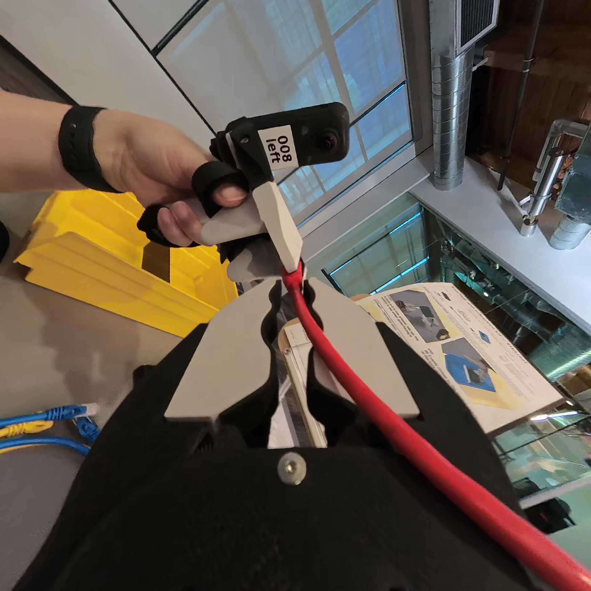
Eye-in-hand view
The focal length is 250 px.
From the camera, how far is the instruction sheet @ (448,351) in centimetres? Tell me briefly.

Somewhere near 43.9 cm.

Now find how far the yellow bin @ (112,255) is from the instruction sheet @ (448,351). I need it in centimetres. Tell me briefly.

About 52.8 cm, straight-line.

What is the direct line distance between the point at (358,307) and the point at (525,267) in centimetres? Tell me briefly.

About 316.3 cm apart.

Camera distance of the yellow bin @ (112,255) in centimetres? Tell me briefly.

Roughly 29.0 cm.

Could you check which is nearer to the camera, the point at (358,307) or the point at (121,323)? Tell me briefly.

The point at (358,307) is closer to the camera.

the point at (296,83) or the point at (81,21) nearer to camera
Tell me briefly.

The point at (81,21) sits closer.

